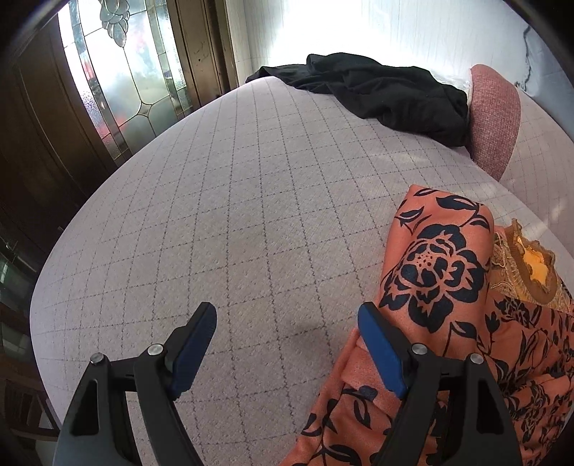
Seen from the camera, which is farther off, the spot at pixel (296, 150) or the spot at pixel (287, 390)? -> The spot at pixel (296, 150)
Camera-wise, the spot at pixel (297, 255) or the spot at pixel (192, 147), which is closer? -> The spot at pixel (297, 255)
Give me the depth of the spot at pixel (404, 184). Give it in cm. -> 23.6 centimetres
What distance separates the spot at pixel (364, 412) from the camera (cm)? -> 10.2 centimetres
